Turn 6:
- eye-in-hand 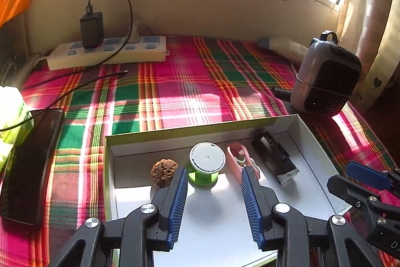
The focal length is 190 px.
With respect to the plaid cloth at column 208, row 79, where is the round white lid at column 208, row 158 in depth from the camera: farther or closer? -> closer
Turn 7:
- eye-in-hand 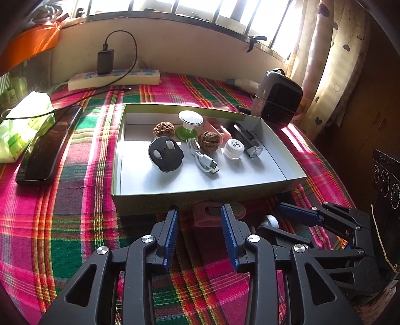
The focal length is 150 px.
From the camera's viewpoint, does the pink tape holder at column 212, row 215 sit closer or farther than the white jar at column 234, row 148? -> closer
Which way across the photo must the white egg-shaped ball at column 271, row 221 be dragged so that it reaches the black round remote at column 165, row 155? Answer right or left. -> left
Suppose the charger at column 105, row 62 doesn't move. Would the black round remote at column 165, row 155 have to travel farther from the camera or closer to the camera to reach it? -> farther
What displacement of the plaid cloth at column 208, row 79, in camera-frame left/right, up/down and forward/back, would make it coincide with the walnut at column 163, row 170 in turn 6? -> left by 0.036 m; down by 0.119 m; back by 0.161 m
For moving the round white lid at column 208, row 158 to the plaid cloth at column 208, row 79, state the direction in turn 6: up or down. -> up
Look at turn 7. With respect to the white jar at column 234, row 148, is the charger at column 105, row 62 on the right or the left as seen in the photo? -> left
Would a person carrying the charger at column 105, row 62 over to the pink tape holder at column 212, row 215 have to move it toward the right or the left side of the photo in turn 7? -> right
